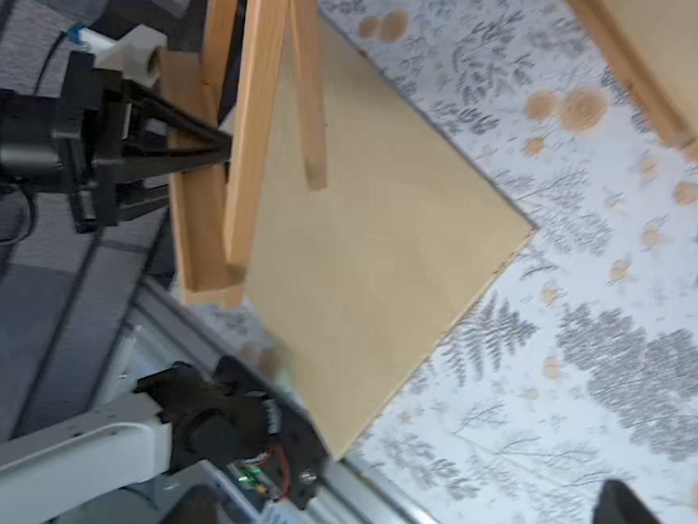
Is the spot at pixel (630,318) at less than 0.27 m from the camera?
no
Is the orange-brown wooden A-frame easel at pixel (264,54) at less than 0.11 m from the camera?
no
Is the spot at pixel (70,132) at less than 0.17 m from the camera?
no
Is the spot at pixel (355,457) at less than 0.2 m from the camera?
no
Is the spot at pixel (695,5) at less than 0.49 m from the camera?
yes
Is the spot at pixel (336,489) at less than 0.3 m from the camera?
no
